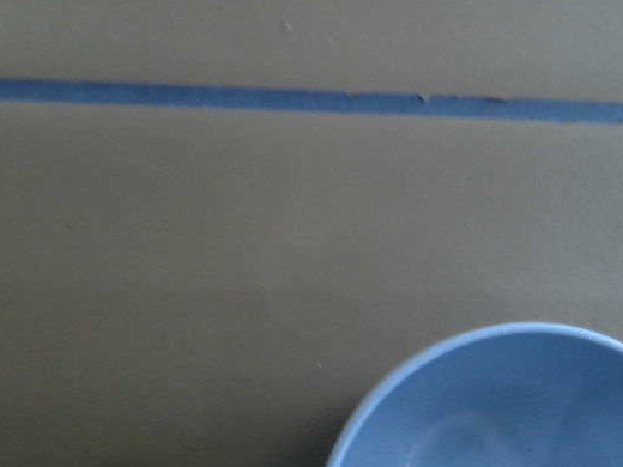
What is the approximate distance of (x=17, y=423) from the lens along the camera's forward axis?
213 millimetres

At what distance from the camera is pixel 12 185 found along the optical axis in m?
0.223

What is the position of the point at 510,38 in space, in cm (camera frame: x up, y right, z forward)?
(8.4, 8.6, 24.2)

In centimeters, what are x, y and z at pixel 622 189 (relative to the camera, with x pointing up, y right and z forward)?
(1.9, 13.2, 23.8)

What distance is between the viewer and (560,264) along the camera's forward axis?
23.2cm

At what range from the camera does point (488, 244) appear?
23.1 centimetres

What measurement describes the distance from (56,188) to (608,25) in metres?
0.247

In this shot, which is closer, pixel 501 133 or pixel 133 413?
pixel 133 413

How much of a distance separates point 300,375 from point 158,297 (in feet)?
0.210

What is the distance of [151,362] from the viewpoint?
0.716ft

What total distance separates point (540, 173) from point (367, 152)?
0.074 metres

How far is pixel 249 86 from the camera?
23.2 centimetres

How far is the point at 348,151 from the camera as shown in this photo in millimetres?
232

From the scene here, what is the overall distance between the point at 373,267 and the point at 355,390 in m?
0.049

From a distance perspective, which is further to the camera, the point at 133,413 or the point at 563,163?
the point at 563,163

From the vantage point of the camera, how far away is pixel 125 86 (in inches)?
9.04

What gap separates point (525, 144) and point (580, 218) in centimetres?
3.9

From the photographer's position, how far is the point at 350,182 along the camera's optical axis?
0.230 metres

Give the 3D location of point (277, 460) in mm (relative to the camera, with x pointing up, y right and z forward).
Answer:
(-88, -13, 217)

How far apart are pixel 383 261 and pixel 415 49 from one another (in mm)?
92
